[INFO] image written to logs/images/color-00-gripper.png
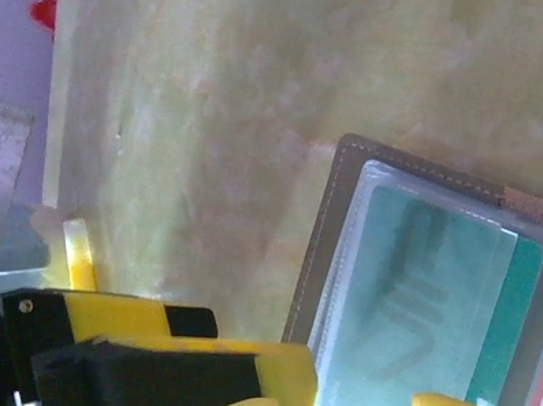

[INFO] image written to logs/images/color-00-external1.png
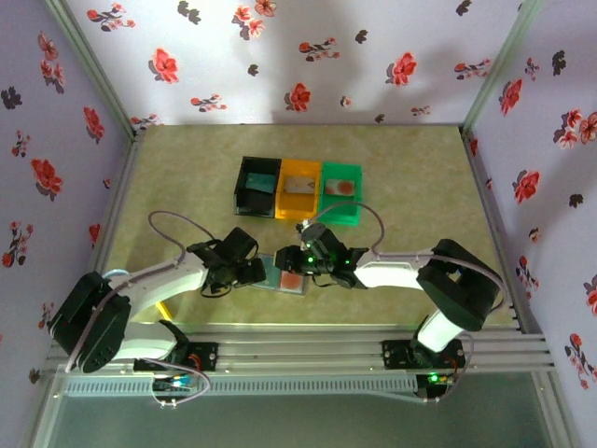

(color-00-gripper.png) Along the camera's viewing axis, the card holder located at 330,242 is 19.4 cm out.
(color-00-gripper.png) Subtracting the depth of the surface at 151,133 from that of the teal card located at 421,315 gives -18.0 cm.
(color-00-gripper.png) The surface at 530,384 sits 11.9 cm from the camera.
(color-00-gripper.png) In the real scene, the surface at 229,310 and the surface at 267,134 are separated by 8.4 cm, point to point.
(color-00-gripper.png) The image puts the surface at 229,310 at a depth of 25.0 cm.
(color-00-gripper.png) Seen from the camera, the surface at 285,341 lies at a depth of 21.4 cm.
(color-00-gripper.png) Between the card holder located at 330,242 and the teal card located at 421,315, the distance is 5.4 cm.
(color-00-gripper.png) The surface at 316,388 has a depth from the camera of 15.3 cm.
